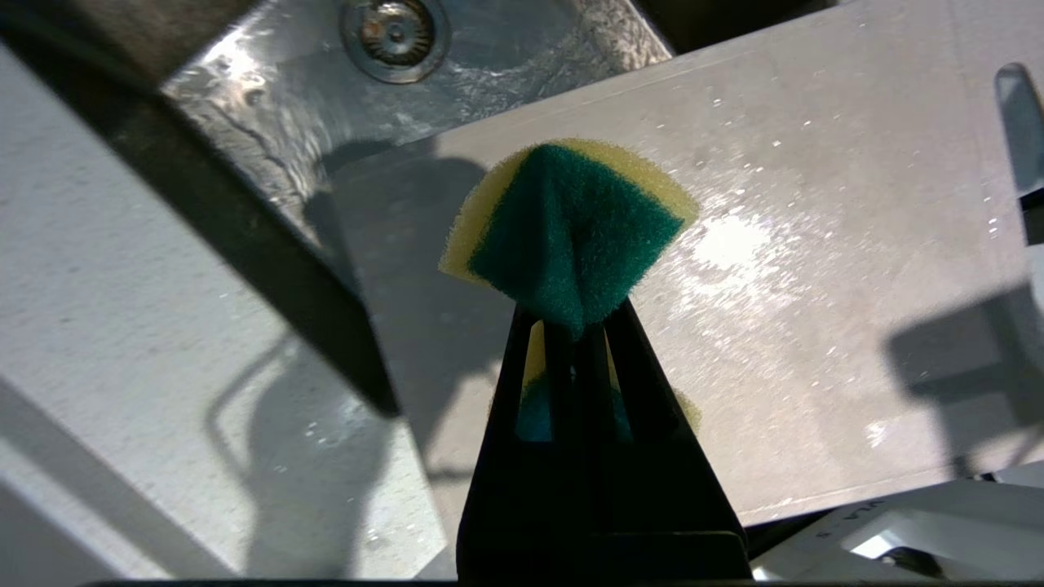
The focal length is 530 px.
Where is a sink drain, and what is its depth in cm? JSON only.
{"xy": [393, 29], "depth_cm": 60.7}
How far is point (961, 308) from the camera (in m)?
0.271
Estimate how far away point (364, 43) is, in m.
0.602
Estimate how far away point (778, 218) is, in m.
0.271
